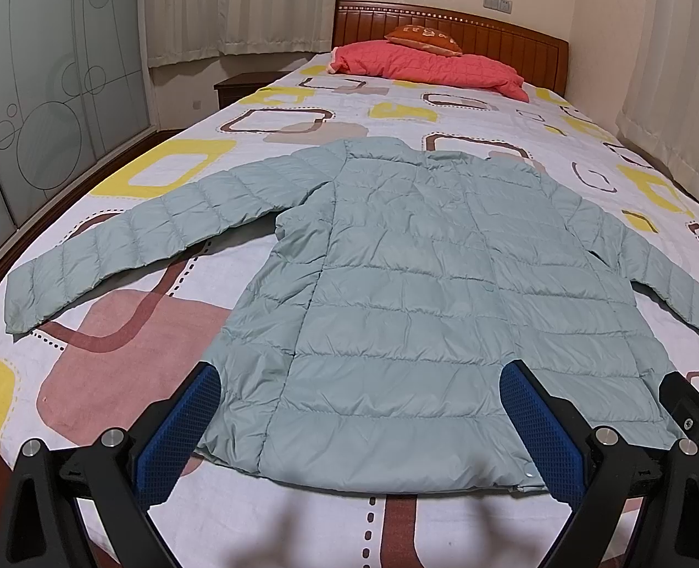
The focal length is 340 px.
[request] what is distance of the orange pillow at x=422, y=34 to the camera
(in centimeters) Tell me briefly.
[reply] 120.2 cm or so.
[request] depth of pixel x=623, y=312
(in centimeters) Tell me briefly.
[reply] Close to 28.7 cm.
[request] Roughly how far is the orange pillow at x=422, y=34 from the bed at x=306, y=537 in the actual scene (centimeters)? Tell me briefly.
[reply] approx 168.8 cm
[request] Which is more close to camera, pixel x=168, y=132 or the bed at x=306, y=537? Tell me briefly.
[reply] Closer: the bed at x=306, y=537
[request] How far apart are the pale green quilted jacket at x=433, y=290 and pixel x=311, y=455 in real space, point to point (centimeters)? Tell me briefly.
[reply] Roughly 17.9 cm in a straight line.
[request] Between the red quilt at x=433, y=67 and pixel x=168, y=132, what's the distance (centimeters)? Tell me briefly.
[reply] It comes to 193.6 cm.
[request] Between pixel x=555, y=357 and pixel x=201, y=49, what's the distance (centimeters)? Tell me briefly.
[reply] Close to 233.8 cm.
[request] Using depth, how far is pixel x=623, y=312 from pixel x=411, y=118 (centimeters)? Tell me briefly.
[reply] Just about 65.7 cm.
